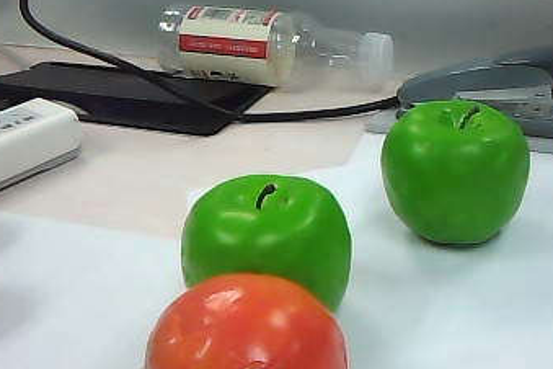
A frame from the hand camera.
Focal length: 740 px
nearest pick (the green apple @ (455, 157), the white power strip): The green apple
the green apple @ (455, 157) width across: 76 millimetres
